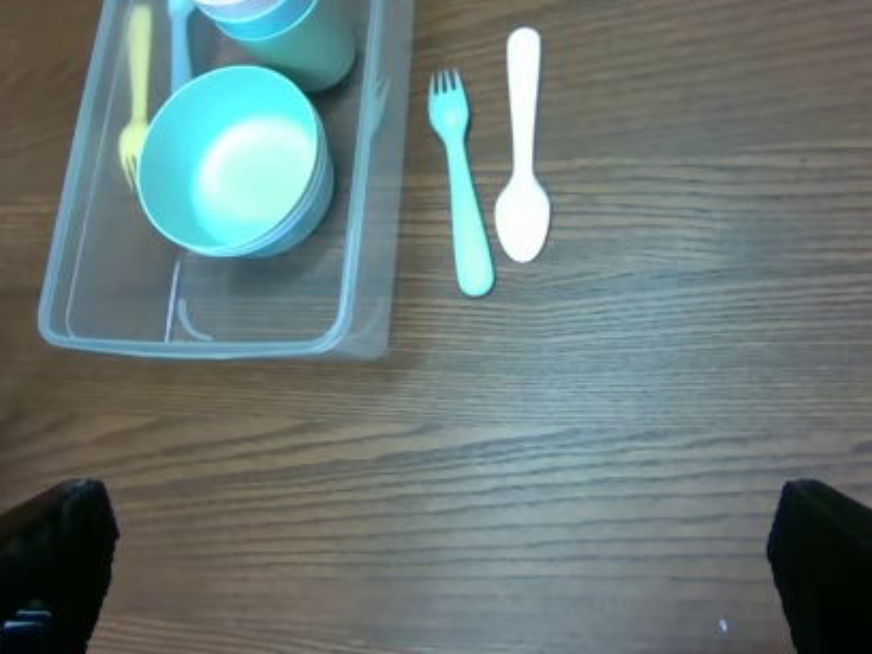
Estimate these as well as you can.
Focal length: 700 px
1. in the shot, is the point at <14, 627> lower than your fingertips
yes
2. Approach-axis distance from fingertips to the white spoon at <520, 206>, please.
13.0 in
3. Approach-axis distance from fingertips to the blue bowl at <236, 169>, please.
15.0 in
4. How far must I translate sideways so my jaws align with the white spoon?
right 2.0 in
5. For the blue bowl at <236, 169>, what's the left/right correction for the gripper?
left 5.3 in
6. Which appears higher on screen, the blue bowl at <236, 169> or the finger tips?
the blue bowl at <236, 169>
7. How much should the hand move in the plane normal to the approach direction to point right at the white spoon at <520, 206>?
right 2.0 in and down 2.8 in
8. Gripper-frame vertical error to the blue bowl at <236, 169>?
down 2.5 in
